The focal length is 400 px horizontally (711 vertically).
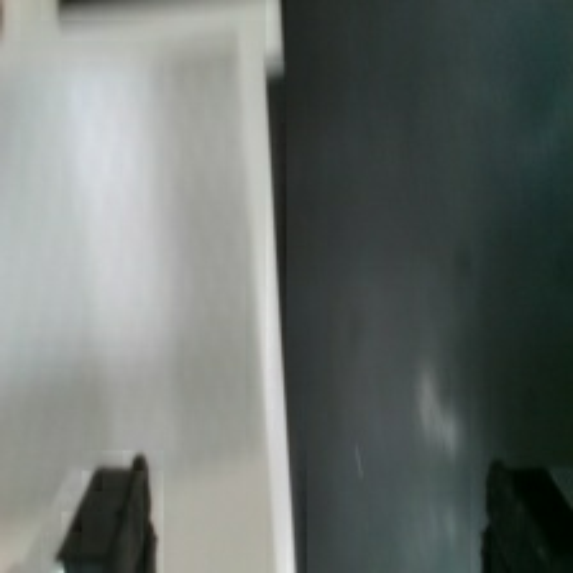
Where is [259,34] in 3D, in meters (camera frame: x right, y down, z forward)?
(-0.010, -0.043, 0.126)

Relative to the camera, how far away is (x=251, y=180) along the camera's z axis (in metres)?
0.133

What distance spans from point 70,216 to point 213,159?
4.6 cm

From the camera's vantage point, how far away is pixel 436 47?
0.133m

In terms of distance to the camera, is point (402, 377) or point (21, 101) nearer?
point (21, 101)

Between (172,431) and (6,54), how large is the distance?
8.4 centimetres

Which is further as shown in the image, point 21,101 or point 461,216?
point 461,216

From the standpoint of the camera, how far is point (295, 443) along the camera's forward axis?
0.153 meters

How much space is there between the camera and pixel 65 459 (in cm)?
14.2

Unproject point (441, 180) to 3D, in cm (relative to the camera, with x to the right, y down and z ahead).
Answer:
(5.3, -2.0, 14.2)

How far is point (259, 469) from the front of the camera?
15.3cm

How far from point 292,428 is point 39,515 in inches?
3.62

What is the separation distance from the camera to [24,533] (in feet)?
0.475

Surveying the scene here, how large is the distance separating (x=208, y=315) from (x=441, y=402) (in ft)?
0.299

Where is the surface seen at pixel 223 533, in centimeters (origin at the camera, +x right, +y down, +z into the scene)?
(-2.6, 5.5, 15.6)

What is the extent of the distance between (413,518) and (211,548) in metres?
0.082

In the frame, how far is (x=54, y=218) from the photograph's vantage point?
0.419 ft

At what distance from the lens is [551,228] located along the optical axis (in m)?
0.151

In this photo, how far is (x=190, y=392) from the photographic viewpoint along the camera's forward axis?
0.473ft

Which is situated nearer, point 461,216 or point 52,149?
point 52,149

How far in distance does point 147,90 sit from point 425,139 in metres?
0.092
